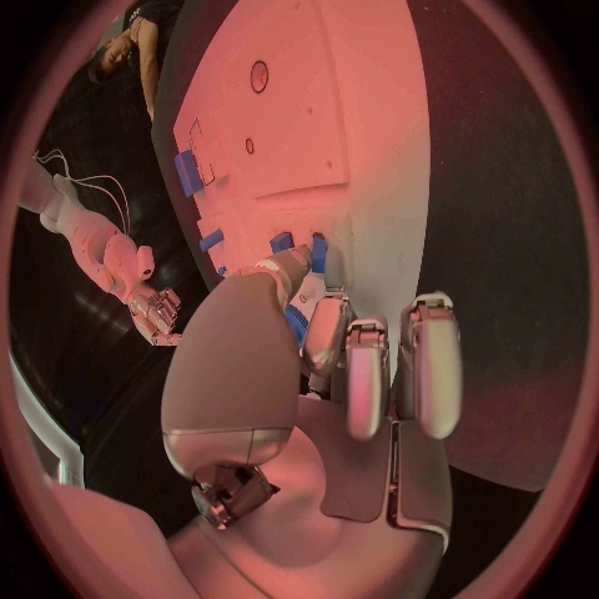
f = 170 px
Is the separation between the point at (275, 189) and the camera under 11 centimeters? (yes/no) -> No.
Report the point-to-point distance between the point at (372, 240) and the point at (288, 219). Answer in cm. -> ~7.7 centimeters.
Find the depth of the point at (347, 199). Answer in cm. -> ~11.0 centimeters.
